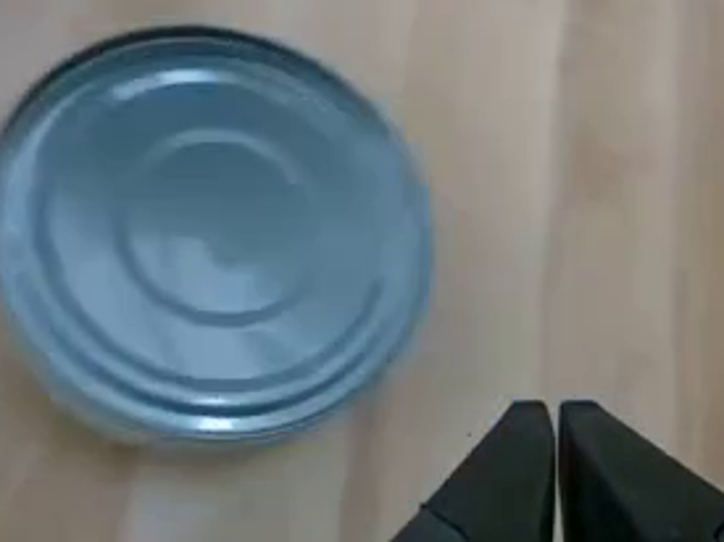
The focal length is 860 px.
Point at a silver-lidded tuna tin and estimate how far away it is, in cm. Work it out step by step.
Location: (204, 211)
Endpoints: (205, 30), (205, 443)
Span in the image = 443 - 30 = 413 px
Actual span ≈ 8.2 cm
Depth = focal length · actual span / span in the image = 860 · 8.2 / 413 = 17.1 cm
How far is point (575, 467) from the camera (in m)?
0.088
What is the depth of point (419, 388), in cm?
20.7
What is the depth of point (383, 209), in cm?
18.2
